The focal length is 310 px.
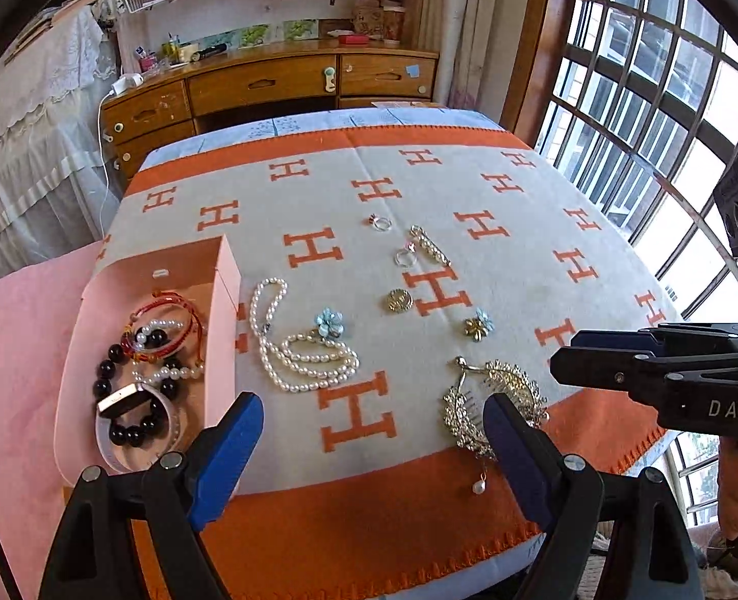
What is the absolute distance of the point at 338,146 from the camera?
0.40m

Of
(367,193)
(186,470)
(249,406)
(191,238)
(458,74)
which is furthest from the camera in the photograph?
(458,74)

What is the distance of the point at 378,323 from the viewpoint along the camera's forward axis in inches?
8.93

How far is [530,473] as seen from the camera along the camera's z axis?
2.71 inches

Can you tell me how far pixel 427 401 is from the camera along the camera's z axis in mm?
192

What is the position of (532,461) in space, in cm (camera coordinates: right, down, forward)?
(4.5, 4.4, 7.0)

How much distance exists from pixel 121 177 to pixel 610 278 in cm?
142.3

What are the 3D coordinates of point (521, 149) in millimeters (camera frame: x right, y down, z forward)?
(262, -262, 453)

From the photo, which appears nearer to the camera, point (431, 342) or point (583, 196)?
point (431, 342)

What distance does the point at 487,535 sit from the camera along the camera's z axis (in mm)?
137

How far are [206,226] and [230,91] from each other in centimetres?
82.6

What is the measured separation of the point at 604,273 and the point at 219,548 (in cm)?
42.4

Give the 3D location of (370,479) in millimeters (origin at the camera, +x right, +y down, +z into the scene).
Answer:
(1, 104, 161)

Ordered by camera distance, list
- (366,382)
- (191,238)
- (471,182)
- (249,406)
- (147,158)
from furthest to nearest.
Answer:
(147,158)
(471,182)
(191,238)
(366,382)
(249,406)

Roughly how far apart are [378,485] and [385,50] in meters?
1.11

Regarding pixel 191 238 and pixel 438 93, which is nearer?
pixel 191 238

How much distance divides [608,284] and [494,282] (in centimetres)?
15.3

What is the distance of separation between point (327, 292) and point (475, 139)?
394 millimetres

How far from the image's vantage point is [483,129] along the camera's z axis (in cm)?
49.0

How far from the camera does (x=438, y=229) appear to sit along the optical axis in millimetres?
295

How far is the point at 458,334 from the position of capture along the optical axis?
22.4cm

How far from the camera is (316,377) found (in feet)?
0.65

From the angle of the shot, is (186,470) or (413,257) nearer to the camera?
(186,470)
